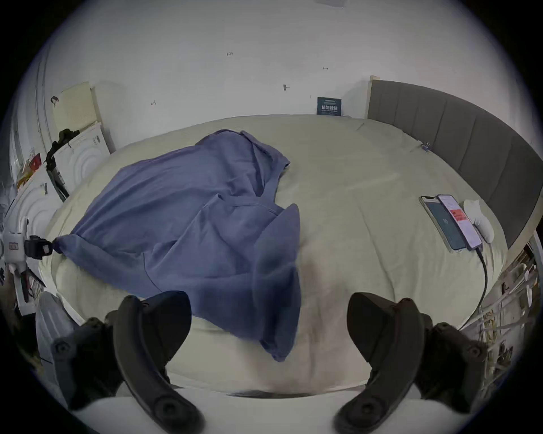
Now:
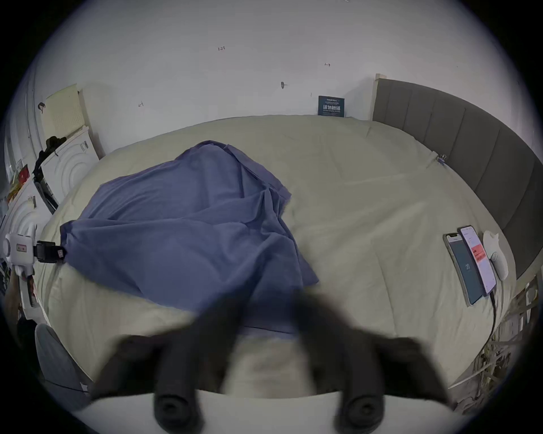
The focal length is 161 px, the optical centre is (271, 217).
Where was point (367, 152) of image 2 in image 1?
[355, 140]
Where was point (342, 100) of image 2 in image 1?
[339, 101]
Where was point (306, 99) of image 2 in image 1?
[306, 100]
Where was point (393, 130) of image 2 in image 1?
[384, 126]
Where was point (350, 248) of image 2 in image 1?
[337, 194]
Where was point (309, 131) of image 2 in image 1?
[308, 126]
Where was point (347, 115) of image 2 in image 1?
[343, 114]
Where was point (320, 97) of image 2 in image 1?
[319, 98]
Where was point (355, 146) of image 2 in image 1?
[346, 136]
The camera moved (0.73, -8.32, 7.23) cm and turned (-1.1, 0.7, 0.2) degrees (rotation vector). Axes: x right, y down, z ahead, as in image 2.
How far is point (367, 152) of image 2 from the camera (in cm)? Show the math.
Match in image 1: (355, 140)
Lens distortion: too large to triangulate
Depth by eye ~ 36.6 cm
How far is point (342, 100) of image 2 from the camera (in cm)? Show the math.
Match in image 1: (339, 101)
Lens distortion: too large to triangulate
Depth by eye ~ 77.6 cm
